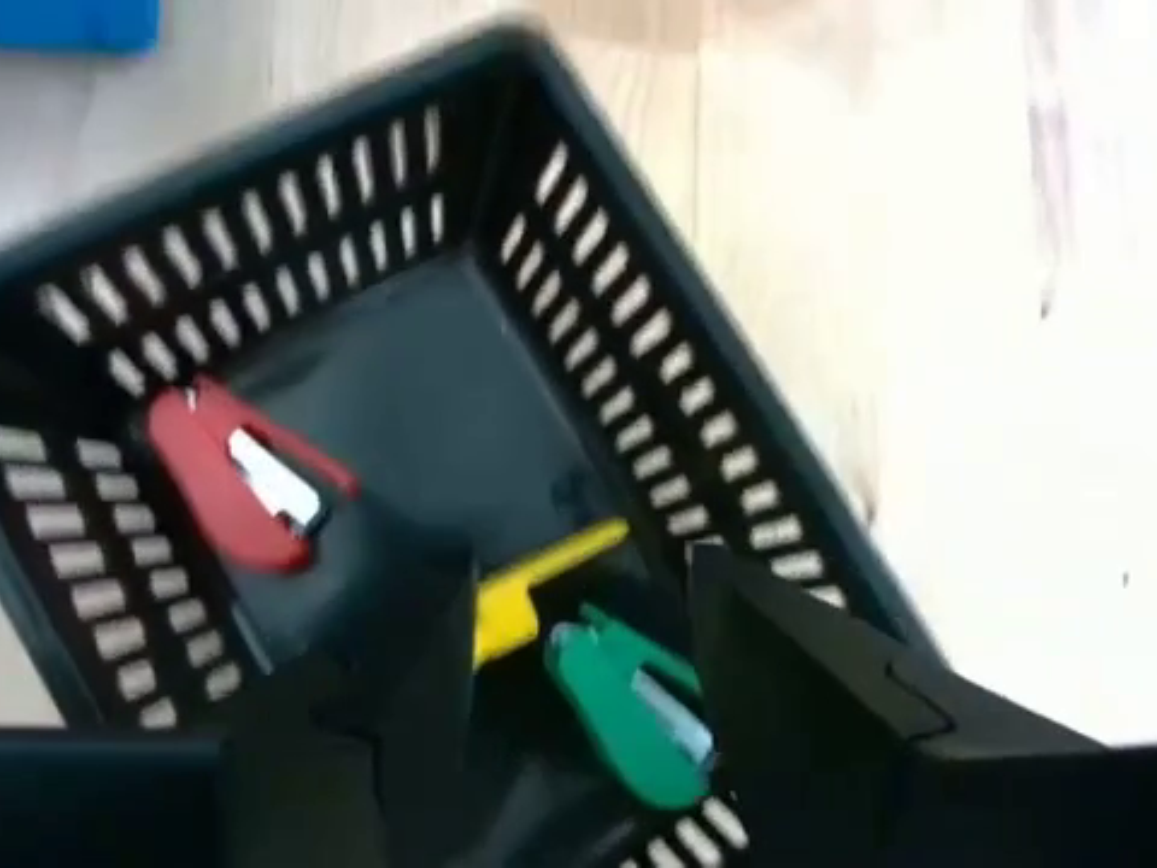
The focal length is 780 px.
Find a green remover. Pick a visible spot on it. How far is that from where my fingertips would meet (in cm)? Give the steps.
Where the fingertips would meet: pixel (581, 578), depth: about 11.0 cm
Green remover: pixel (627, 707), depth: about 15.9 cm
Ahead = object depth - fingertip depth = 15.9 - 11.0 = 4.9 cm
Right of the fingertips: about 1.4 cm
Down from the fingertips: about 3.5 cm
Total distance = sqrt(ahead^2 + right^2 + down^2) = sqrt(4.9^2 + 1.4^2 + 3.5^2) = 6.2 cm
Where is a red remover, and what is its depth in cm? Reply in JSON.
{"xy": [244, 473], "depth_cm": 15.4}
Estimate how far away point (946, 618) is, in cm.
18.8
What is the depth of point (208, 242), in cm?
13.0
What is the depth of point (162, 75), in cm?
17.9
